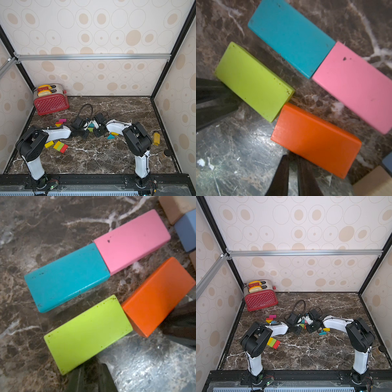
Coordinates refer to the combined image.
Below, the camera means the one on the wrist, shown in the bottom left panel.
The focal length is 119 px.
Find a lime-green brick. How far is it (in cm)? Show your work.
Pixel: (87, 332)
Opposite edges: (52, 356), (124, 313)
Apparent size = sqrt((124 - 52)^2 + (356 - 313)^2) = 84 px
Actual size: about 6.1 cm
Distance from the camera = focal length * actual size / apparent size = 119 * 6.1 / 84 = 8.6 cm
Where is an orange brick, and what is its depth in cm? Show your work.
Pixel: (158, 295)
Opposite edges: (131, 324), (185, 270)
Apparent size = sqrt((185 - 131)^2 + (324 - 270)^2) = 76 px
Actual size: about 6.2 cm
Distance from the camera = focal length * actual size / apparent size = 119 * 6.2 / 76 = 9.7 cm
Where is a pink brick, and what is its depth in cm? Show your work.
Pixel: (131, 241)
Opposite edges: (102, 258), (164, 224)
Apparent size = sqrt((164 - 102)^2 + (258 - 224)^2) = 71 px
Actual size: about 6.1 cm
Distance from the camera = focal length * actual size / apparent size = 119 * 6.1 / 71 = 10.2 cm
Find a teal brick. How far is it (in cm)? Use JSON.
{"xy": [67, 277], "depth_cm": 9.1}
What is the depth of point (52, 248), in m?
0.108
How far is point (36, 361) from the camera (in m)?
0.098
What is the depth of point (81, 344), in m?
0.088
